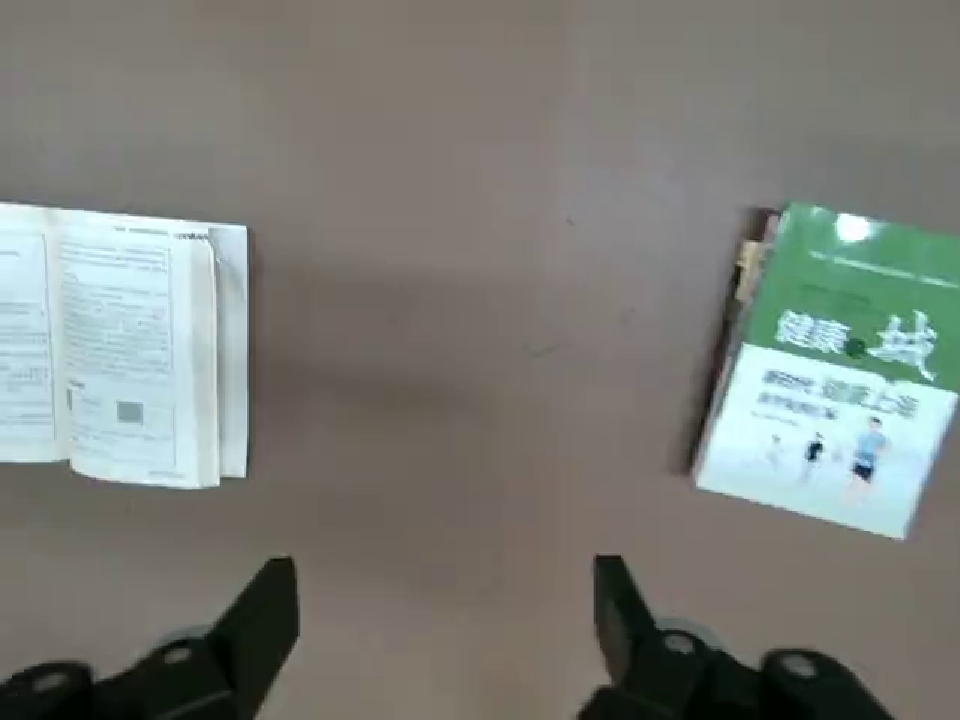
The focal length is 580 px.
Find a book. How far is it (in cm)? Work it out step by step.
Location: (125, 308)
Edges: (124, 215), (124, 482)
Span in pixels = 482 - 215 = 267 px
Physical span ≈ 24.5 cm
Distance = focal length × physical span / span in pixels = 580 × 24.5 / 267 = 53.2 cm
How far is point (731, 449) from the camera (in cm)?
47.5
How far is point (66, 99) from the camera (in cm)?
50.7
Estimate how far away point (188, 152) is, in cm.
50.7
